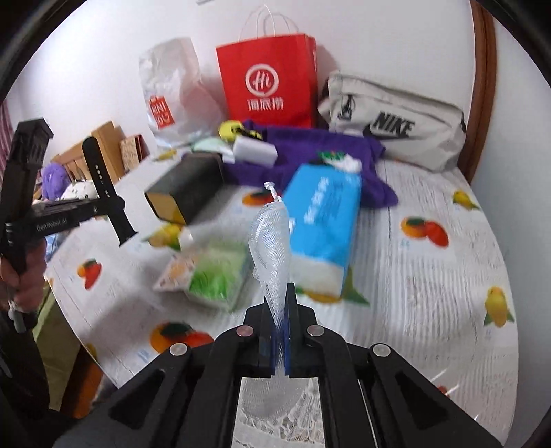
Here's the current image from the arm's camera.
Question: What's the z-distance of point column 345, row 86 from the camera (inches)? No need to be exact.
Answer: 15 in

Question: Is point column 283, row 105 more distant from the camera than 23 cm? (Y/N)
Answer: Y

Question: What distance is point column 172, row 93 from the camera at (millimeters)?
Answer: 396 mm

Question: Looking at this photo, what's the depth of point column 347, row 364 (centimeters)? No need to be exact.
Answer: 6 cm

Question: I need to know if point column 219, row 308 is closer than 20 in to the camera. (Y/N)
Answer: Y

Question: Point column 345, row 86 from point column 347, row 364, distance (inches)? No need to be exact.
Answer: 20 in

